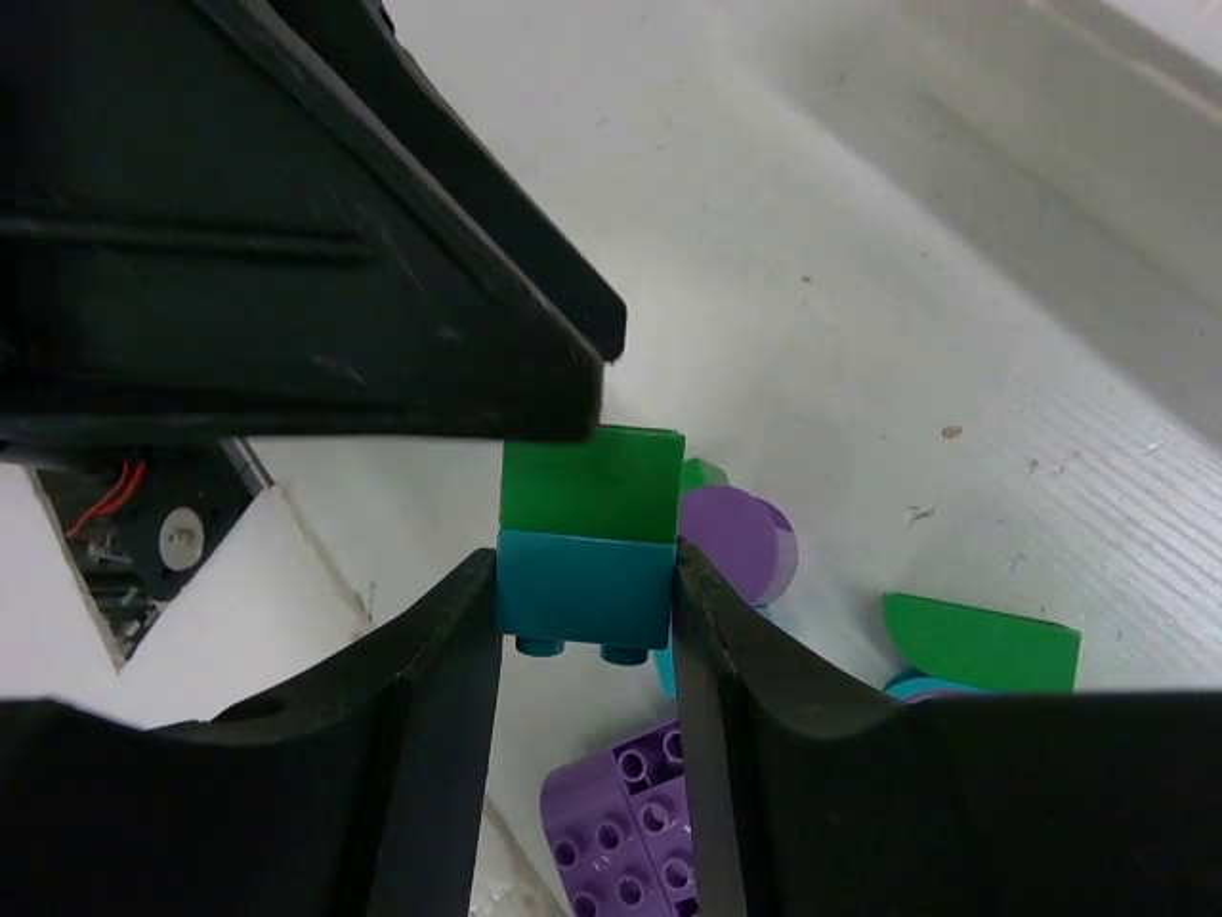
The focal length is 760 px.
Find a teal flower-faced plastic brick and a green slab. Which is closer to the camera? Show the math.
Teal flower-faced plastic brick: at (566, 587), depth: about 13.2 cm
Green slab: at (990, 650), depth: about 19.2 cm
Depths: 13.2 < 19.2
Closer: teal flower-faced plastic brick
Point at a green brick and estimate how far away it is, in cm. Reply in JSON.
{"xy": [701, 472], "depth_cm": 24.2}
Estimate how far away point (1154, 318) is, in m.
0.214
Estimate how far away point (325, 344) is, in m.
0.094
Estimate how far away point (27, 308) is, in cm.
9.2
